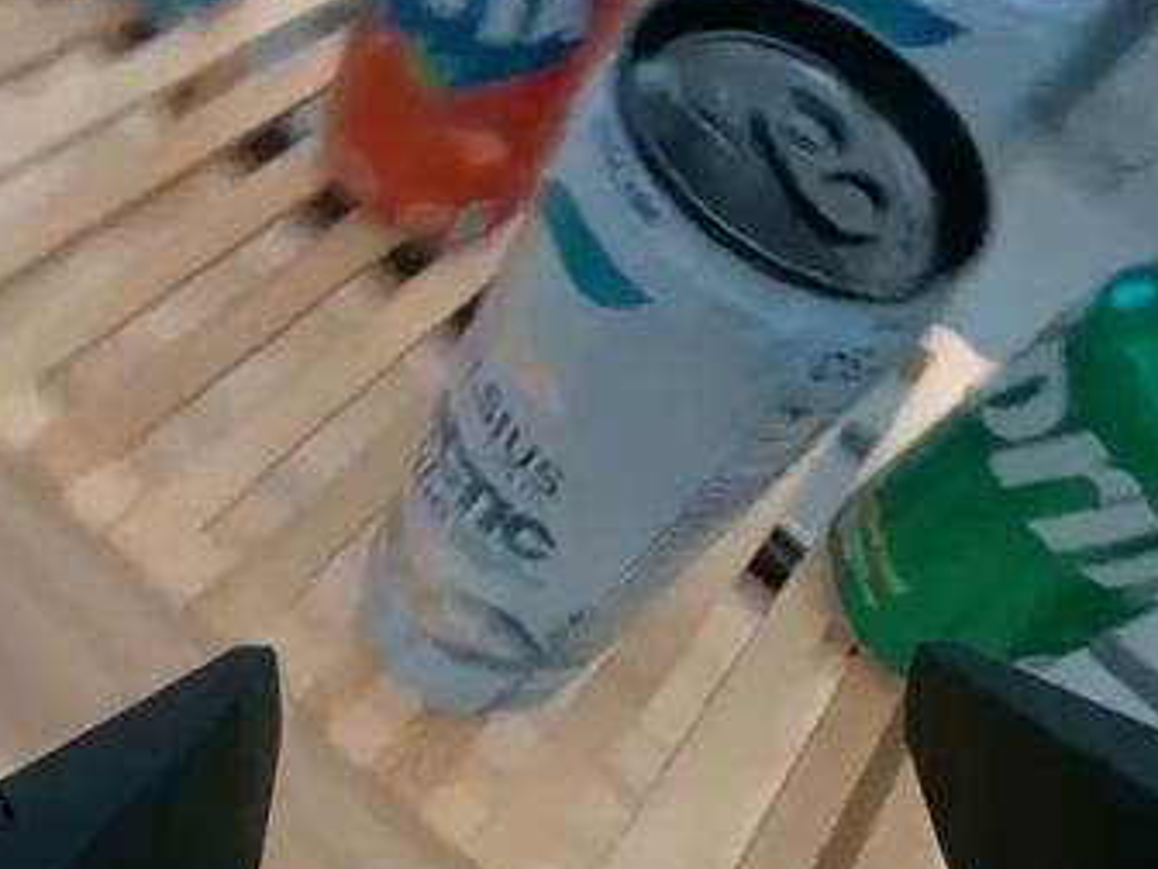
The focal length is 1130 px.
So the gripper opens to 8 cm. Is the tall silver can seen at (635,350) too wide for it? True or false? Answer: False
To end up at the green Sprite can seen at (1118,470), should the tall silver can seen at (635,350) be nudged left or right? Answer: Right
